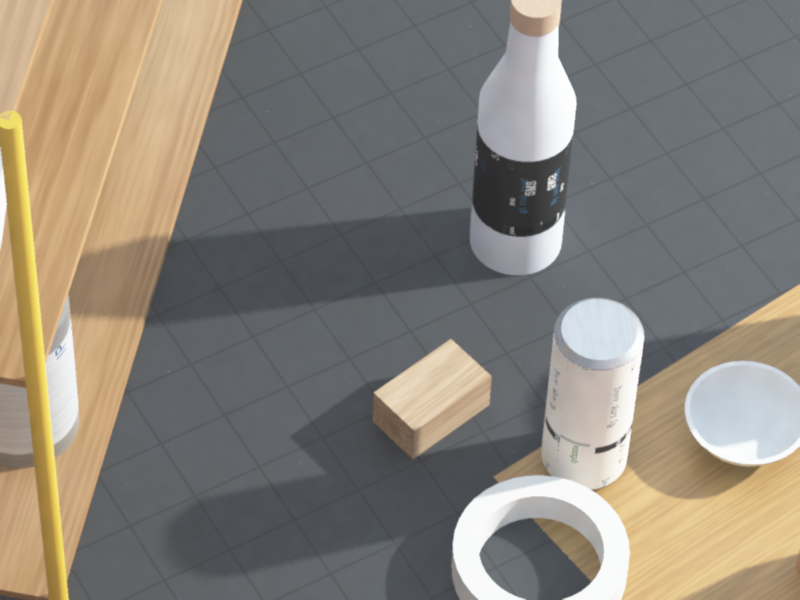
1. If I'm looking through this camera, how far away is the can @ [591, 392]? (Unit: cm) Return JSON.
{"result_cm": 198}
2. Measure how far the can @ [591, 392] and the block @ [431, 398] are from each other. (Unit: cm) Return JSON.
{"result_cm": 13}
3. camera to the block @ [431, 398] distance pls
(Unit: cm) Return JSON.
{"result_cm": 206}
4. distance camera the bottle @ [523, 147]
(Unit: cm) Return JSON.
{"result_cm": 206}
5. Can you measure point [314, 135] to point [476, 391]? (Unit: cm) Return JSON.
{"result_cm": 25}
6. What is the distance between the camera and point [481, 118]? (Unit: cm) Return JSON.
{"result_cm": 207}
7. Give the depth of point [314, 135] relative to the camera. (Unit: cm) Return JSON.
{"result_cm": 223}
